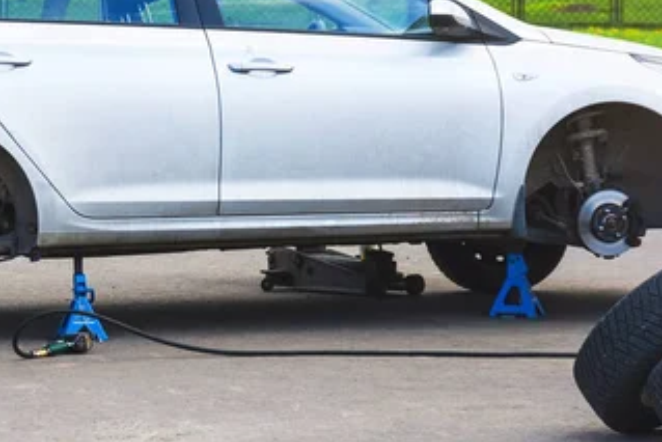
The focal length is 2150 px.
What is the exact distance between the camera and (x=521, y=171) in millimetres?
9452

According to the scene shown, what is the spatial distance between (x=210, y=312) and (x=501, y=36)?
6.15ft

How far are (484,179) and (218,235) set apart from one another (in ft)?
3.99

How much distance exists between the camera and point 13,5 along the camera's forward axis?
29.4ft

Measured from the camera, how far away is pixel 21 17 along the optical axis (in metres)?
8.94

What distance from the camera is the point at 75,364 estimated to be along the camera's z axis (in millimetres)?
8507

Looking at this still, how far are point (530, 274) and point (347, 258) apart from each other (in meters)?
0.89

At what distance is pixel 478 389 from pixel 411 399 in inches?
13.7

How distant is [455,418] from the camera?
7390mm

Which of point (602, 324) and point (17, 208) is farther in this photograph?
point (17, 208)

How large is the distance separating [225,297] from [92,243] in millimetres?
1649

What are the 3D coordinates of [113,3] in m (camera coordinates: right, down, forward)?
(-0.93, -0.93, 9.09)

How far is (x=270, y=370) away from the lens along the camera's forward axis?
27.4 feet

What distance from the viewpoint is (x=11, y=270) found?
1141 centimetres

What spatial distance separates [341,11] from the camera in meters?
9.39

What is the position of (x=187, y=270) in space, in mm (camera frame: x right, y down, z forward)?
(-764, 266, 11453)

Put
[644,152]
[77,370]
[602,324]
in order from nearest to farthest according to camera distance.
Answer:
[602,324] → [77,370] → [644,152]

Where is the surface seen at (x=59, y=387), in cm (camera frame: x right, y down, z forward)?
(-101, 62, 799)

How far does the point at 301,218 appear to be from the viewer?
30.0 feet

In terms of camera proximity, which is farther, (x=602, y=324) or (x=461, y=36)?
(x=461, y=36)

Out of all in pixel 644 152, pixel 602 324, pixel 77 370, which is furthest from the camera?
pixel 644 152

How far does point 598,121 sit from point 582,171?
296mm

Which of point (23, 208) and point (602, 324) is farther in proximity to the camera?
point (23, 208)
